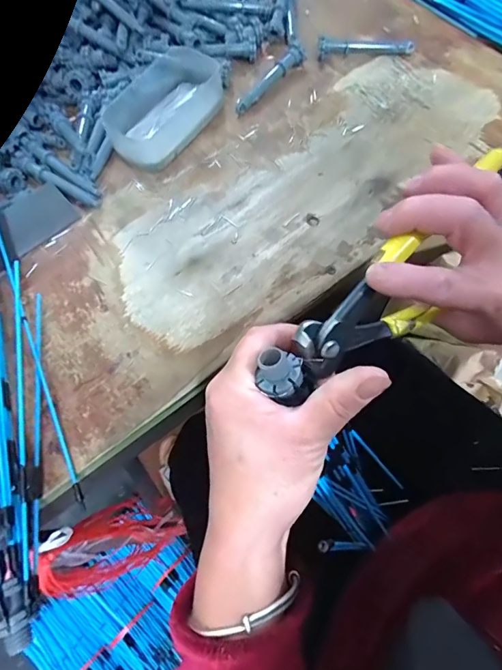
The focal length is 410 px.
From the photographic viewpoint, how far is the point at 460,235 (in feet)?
0.679

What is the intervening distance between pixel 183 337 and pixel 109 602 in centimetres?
78.6

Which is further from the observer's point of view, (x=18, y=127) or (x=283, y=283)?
(x=18, y=127)

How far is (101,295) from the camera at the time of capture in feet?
1.106

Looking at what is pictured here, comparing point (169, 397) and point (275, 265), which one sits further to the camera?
point (275, 265)

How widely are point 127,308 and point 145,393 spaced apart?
0.242 feet

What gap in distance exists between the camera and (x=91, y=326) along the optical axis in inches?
12.86

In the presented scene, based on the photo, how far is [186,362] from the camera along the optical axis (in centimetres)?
30.7

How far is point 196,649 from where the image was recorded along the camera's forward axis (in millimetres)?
183

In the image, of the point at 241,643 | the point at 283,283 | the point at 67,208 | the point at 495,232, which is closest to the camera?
the point at 241,643

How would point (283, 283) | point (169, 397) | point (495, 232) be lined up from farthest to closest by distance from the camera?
point (283, 283), point (169, 397), point (495, 232)

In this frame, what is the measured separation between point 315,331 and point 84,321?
0.669 feet

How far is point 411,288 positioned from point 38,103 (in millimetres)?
425

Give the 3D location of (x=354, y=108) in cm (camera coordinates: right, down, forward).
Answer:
(10.1, -22.1, 40.3)

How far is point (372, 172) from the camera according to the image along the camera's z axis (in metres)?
0.364

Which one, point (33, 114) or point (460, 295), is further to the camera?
point (33, 114)

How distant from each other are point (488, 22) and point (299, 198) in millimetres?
288

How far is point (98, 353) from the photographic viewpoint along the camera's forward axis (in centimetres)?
31.6

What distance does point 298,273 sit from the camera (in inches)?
13.04

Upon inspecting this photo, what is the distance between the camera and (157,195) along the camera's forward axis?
379 mm

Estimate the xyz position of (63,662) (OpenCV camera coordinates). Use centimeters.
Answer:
(-37.1, 64.9, 82.0)

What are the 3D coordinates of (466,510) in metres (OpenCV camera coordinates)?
(0.158, 0.128, 0.303)

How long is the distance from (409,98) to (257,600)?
43.7 centimetres
